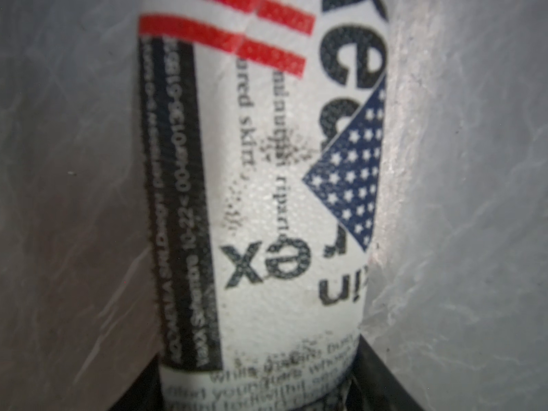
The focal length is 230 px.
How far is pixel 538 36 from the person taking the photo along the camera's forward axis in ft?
0.250

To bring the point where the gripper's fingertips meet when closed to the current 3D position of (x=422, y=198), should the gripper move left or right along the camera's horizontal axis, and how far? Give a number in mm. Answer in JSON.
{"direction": "right", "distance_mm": 59}

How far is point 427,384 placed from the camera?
0.371 ft

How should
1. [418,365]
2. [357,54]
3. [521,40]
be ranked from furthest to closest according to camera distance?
1. [418,365]
2. [521,40]
3. [357,54]

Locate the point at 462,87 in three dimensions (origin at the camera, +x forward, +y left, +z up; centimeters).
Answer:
(8.0, -6.4, 3.8)

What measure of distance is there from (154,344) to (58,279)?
48mm

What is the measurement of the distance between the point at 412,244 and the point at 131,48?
0.401 feet

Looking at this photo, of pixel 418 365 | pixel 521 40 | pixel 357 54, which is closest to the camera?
pixel 357 54

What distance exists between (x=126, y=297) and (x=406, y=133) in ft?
0.417

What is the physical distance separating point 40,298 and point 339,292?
0.125m

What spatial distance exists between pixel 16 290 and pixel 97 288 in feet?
0.117

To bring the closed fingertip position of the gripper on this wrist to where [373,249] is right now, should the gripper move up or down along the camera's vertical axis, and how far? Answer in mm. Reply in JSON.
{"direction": "up", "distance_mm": 32}

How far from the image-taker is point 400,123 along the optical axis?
8.2 cm

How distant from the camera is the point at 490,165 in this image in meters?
0.087

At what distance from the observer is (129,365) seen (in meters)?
0.107

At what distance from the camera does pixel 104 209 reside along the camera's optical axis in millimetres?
88

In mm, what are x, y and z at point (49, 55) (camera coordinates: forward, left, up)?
(74, 75, 47)

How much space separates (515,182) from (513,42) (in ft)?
0.148

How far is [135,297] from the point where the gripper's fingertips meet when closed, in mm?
58

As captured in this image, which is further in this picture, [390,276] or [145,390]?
[390,276]

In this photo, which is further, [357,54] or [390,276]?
[390,276]

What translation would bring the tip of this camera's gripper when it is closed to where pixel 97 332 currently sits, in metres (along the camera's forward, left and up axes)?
(0.006, 0.077, -0.004)

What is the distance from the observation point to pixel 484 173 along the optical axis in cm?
8.7

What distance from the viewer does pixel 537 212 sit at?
0.092 metres

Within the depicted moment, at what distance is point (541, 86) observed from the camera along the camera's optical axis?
3.15 inches

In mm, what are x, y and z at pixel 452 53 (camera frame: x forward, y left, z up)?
(77, -59, 47)

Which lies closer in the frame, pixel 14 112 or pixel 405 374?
pixel 14 112
